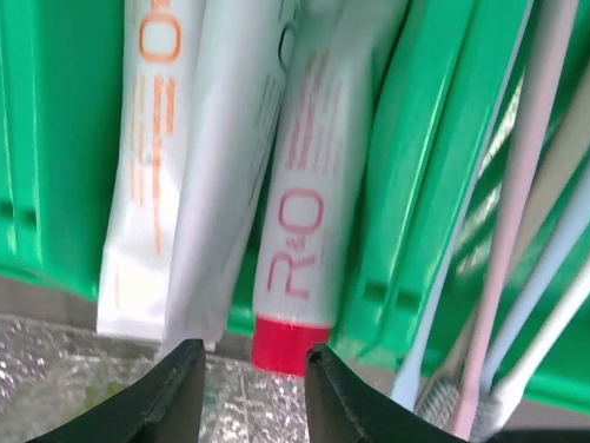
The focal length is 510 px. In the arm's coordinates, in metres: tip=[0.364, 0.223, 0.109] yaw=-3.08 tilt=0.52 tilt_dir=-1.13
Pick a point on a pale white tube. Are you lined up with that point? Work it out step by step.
Pale white tube: pixel (247, 28)
Spot straight below the gripper: (268, 311)
Error right in the picture ≈ -0.009 m
Error up in the picture ≈ 0.088 m
Picture right, in the arm's axes = (cos(yaw), sin(yaw)) = (cos(-3.08), sin(-3.08)) = (-0.998, -0.062)
Picture up, in the arm's axes = (-sin(yaw), cos(yaw)) = (0.062, -0.998)
Move = error right × picture right + error up × picture up = -0.009 × (-0.998, -0.062) + 0.088 × (0.062, -0.998) = (0.014, -0.087) m
Target = tip + move = (0.364, 0.223) + (0.014, -0.087) = (0.378, 0.136) m
Length of the move = √(0.014² + (-0.087)²) = 0.088 m
Lined up (within 0.02 m)? 0.088 ≥ 0.02, so no
